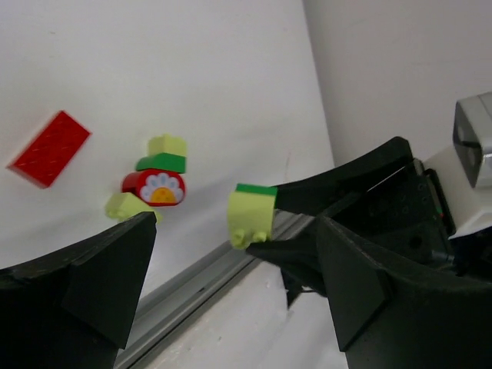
Does the red lego at <50, 151> sit sideways between the green brick at <164, 161> and the image's right edge?
Answer: no
To tow the green brick at <164, 161> closer to the centre of the photo, which side of it should the rope be tied to, left or right?
Answer: right
